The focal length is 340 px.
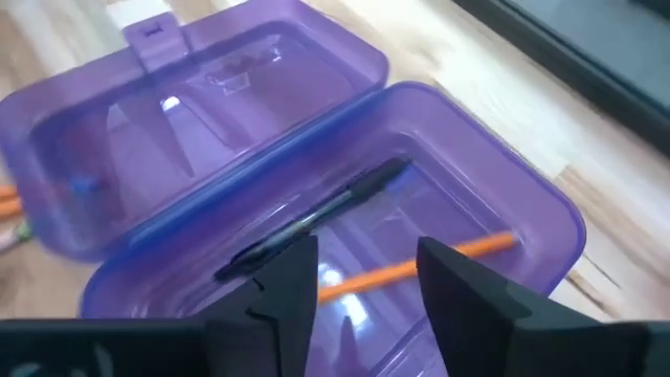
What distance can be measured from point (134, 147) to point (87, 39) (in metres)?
0.114

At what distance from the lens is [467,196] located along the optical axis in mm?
217

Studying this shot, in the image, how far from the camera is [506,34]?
30.6 cm

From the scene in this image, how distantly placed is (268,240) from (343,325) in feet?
0.199

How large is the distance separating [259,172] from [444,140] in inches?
4.75

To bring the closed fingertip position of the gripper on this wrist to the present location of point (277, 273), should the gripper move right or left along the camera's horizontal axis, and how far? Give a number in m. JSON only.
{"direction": "left", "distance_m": 0.024}

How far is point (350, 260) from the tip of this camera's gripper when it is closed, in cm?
8.8

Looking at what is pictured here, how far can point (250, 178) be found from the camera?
181 mm

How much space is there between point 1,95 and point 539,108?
386 millimetres

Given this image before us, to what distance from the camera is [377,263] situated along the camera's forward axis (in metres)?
0.195

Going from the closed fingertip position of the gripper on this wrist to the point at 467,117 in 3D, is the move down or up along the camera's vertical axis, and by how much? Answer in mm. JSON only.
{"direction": "up", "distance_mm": 63}

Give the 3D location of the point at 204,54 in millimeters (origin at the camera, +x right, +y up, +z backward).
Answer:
(-100, 103, -255)

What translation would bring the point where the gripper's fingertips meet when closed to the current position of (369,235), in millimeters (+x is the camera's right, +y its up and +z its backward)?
(8, -7, -94)

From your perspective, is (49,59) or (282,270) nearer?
(282,270)

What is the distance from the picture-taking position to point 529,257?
19.0 centimetres

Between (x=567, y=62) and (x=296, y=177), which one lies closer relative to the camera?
(x=296, y=177)

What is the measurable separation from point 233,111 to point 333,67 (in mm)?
80

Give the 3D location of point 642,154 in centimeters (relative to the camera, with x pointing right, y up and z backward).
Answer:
(23.4, 2.8, -25.9)

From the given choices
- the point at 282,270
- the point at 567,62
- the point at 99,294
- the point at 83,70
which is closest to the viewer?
the point at 282,270

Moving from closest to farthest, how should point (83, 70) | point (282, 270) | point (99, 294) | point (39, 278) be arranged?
point (282, 270), point (99, 294), point (39, 278), point (83, 70)

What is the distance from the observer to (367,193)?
0.211m

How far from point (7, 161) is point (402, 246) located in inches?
8.84

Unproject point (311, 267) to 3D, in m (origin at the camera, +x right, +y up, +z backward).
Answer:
(-0.007, -0.019, -0.087)

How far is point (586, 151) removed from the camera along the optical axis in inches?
10.02

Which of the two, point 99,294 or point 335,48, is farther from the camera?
point 335,48

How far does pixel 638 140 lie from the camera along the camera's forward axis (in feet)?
0.870

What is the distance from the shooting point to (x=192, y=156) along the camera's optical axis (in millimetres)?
212
